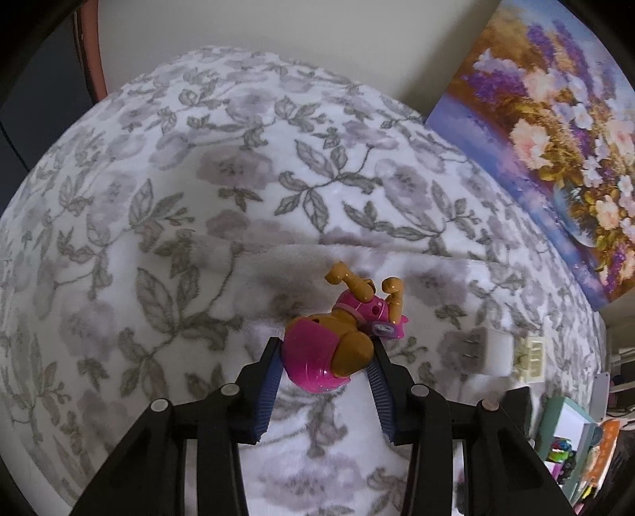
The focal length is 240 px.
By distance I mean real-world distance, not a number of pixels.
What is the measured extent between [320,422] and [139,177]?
0.26 meters

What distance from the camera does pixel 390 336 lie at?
0.12 metres

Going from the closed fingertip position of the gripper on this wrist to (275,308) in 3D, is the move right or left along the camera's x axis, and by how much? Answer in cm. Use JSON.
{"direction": "left", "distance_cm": 3.1}

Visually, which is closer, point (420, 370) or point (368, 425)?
point (368, 425)

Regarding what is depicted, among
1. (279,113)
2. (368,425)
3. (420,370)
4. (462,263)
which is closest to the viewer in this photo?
(368,425)

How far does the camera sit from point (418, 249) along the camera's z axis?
20.6cm

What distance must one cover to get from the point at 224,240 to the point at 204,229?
2.4cm

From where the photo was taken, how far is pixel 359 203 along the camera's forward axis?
0.684 feet

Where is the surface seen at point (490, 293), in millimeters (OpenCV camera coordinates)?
(176, 15, 210)

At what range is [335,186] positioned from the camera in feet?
0.69

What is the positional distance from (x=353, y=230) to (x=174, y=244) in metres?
0.14

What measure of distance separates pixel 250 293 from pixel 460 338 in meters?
0.18

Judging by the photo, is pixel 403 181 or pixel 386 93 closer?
pixel 403 181

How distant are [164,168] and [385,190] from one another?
21.7cm

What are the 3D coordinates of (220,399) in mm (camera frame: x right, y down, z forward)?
(-32, 38, 66)

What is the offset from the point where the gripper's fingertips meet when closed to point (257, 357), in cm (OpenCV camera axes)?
(-4.1, 1.6, 1.9)

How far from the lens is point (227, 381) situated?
0.14m

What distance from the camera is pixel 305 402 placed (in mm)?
146

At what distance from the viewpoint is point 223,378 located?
140 mm

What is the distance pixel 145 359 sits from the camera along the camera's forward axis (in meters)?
0.13

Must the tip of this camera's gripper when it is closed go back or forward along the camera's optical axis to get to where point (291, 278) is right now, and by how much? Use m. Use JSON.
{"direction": "forward", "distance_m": 0.040}

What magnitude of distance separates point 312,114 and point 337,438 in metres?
0.32

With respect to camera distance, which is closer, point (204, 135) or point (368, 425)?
point (368, 425)

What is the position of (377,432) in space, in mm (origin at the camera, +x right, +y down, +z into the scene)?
(41, 111, 148)

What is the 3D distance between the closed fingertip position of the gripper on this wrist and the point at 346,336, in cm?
3.0

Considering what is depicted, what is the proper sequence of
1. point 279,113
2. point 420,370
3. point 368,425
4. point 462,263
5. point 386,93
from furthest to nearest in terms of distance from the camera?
point 386,93
point 279,113
point 462,263
point 420,370
point 368,425

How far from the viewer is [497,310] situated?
204 millimetres
